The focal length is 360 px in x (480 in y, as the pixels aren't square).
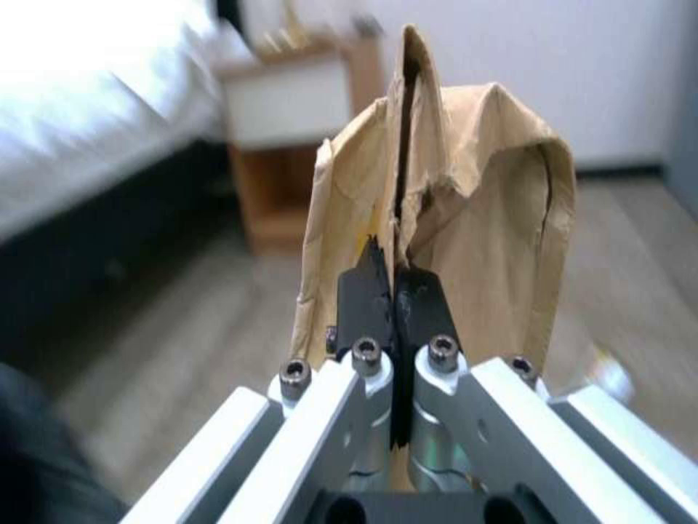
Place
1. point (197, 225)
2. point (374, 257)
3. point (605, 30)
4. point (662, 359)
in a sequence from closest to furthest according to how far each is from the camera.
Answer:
point (374, 257)
point (662, 359)
point (605, 30)
point (197, 225)

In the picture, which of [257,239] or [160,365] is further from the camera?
[257,239]

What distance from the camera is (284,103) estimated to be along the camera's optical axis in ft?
3.030

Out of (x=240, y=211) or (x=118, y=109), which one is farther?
(x=240, y=211)

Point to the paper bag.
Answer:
[466, 233]

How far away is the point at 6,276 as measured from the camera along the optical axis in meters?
0.609

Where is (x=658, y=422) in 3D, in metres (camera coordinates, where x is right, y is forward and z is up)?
(0.467, 0.532, -0.180)

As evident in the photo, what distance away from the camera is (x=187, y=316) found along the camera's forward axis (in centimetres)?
94.3

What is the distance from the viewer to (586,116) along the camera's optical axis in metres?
1.095

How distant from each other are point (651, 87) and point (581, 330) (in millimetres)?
727

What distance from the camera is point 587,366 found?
22.66 inches

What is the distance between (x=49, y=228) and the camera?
0.670m

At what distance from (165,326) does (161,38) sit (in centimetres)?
52.4

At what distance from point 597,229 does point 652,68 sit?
1.384 feet

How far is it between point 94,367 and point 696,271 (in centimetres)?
137.1

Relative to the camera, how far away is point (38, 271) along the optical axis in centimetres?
65.5

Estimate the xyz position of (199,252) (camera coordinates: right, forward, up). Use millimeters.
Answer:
(-514, 1209, 28)

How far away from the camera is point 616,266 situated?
0.807m
